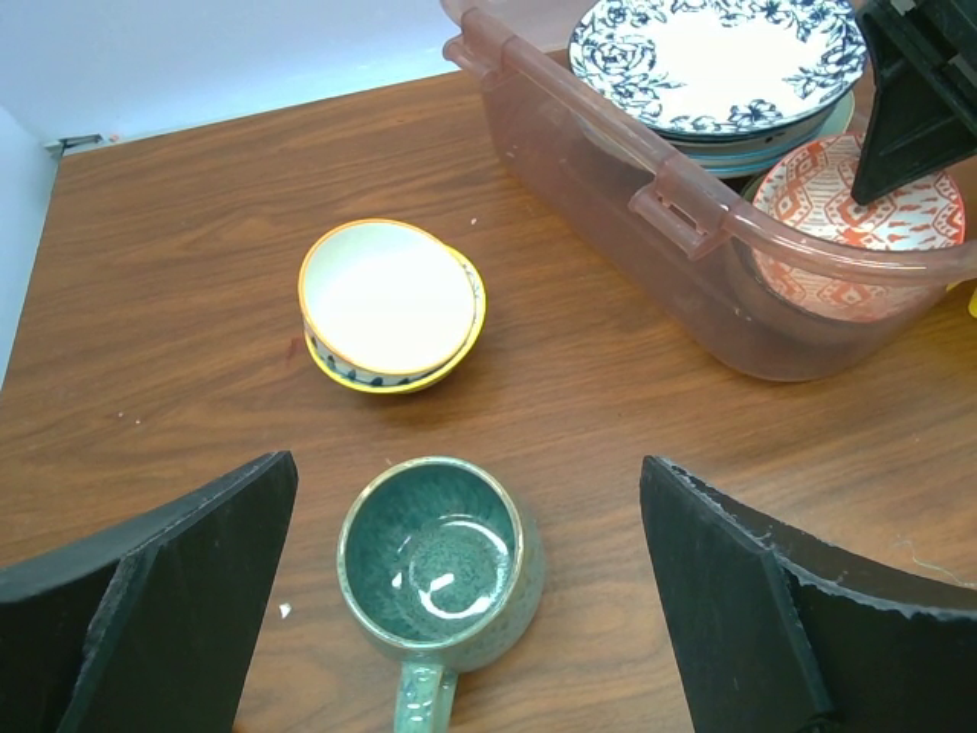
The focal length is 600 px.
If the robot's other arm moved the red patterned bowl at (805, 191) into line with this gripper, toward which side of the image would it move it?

left

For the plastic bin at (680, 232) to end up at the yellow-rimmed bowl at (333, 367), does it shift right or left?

left

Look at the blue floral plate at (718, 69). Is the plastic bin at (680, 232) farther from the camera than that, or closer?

closer

